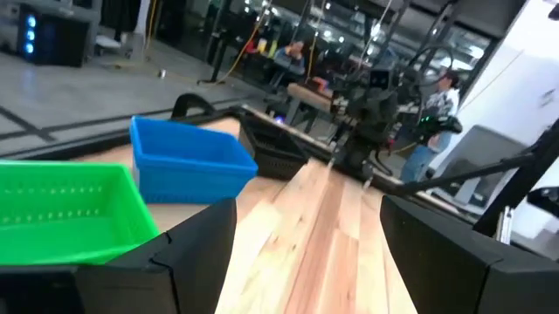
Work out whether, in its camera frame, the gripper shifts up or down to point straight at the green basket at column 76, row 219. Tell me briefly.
The answer is down.
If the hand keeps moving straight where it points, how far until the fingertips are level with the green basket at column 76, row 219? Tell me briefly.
Still 15.2 cm.
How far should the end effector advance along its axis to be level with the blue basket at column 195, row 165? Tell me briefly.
22.0 cm along the approach axis.
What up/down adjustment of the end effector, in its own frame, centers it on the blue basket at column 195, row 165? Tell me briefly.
It's 6.7 cm down in the gripper's frame.
